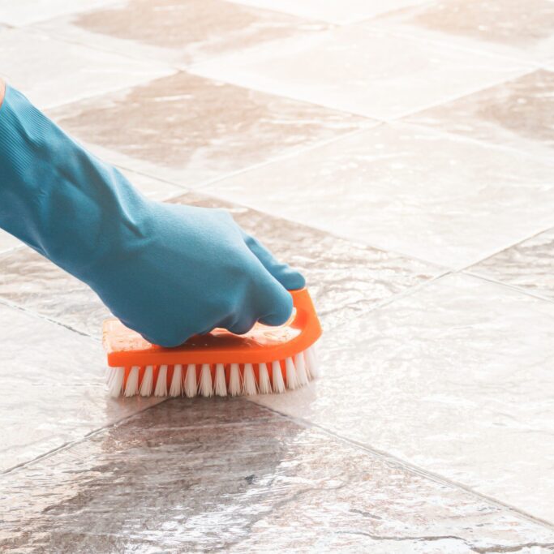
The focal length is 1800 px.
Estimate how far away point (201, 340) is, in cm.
125.7
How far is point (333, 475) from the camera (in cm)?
116.2
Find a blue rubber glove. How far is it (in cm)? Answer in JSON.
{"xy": [119, 234], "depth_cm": 120.2}
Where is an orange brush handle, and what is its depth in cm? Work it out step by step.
Location: (218, 341)
Endpoints: (107, 354), (319, 332)
Apparent size = √((319 − 107)² + (354 − 332)²) = 213 px
Actual size ≈ 14.8 cm
Distance = focal length × actual size / apparent size = 1800 × 14.8 / 213 = 125.1 cm
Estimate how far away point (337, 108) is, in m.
1.831
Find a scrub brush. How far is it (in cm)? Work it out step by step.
Location: (216, 359)
Endpoints: (107, 371), (313, 350)
Apparent size = √((313 − 107)² + (371 − 350)²) = 207 px
Actual size ≈ 14.4 cm
Distance = focal length × actual size / apparent size = 1800 × 14.4 / 207 = 125.2 cm
